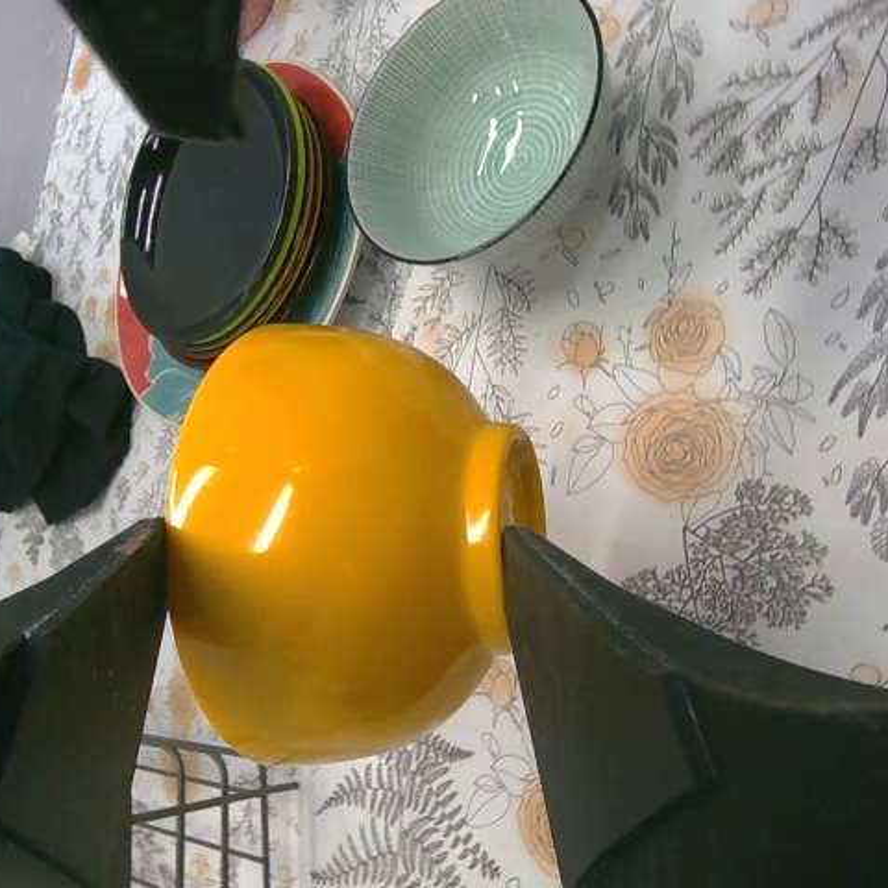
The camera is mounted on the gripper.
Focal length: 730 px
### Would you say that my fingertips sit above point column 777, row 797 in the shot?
yes

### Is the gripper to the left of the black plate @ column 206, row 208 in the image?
no

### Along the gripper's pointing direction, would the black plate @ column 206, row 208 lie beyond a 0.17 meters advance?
yes

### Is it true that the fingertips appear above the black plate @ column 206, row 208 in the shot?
no

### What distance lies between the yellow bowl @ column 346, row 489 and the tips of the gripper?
0.018 meters

